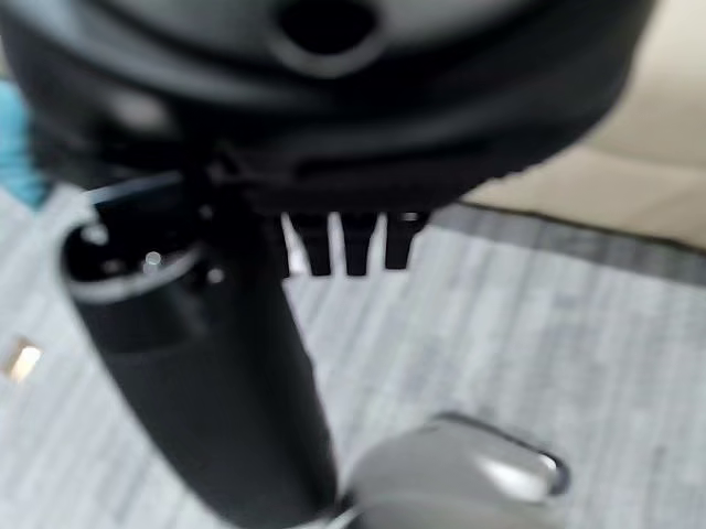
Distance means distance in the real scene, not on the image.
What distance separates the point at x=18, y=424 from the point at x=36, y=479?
about 18.3 centimeters

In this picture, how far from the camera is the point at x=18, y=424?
about 88.7 centimeters

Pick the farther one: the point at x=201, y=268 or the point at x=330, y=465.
the point at x=330, y=465

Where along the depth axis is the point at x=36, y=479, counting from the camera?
about 80.3 centimeters

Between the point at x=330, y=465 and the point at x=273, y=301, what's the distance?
about 7.4 centimeters

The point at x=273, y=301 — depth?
about 8.7 centimeters

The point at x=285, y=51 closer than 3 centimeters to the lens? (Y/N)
N

